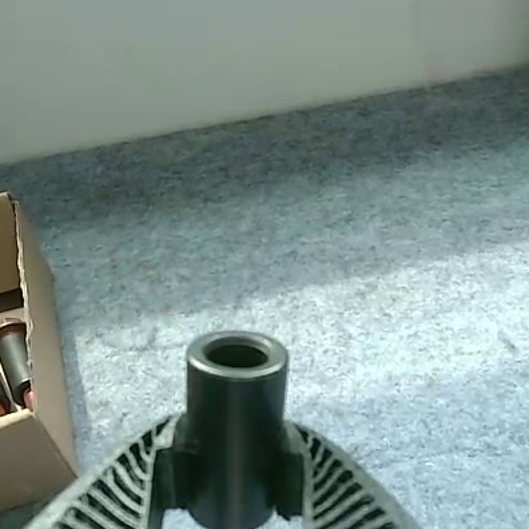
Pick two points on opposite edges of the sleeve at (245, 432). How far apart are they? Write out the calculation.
Physical size: about 2.2 cm
Edges: (175, 432), (286, 432)
Size in the image = 286 - 175 = 111 px
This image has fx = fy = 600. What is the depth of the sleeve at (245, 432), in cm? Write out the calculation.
Distance = focal length * physical size / size in the image = 600 * 2.2 / 111 = 11.9 cm
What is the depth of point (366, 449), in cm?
24.8
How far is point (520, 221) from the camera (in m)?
0.340
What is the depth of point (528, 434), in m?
0.246
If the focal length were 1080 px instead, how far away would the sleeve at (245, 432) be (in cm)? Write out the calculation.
Distance = focal length * physical size / size in the image = 1080 * 2.2 / 111 = 21.4 cm
